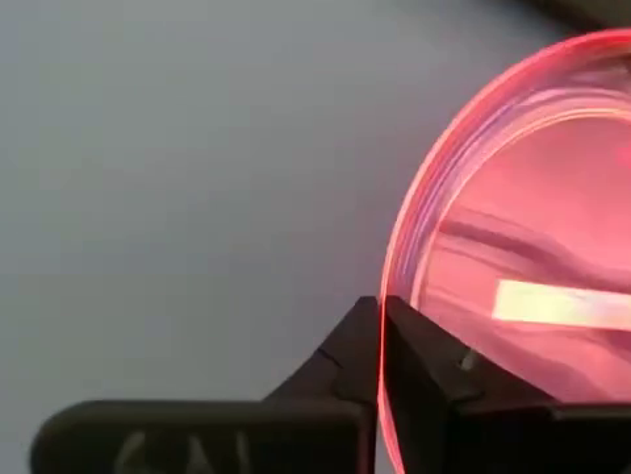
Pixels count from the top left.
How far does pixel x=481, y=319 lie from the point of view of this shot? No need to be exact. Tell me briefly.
5 inches, roughly.
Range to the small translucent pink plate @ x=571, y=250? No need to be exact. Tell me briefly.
Close to 5 inches.
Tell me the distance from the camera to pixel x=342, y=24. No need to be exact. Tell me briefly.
Maybe 4 inches.
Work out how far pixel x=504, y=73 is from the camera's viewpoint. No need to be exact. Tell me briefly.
About 5 inches from the camera.
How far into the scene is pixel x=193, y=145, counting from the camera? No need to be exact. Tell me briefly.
4 inches or so.
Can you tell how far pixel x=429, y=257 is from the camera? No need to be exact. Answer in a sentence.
Its depth is about 5 inches.
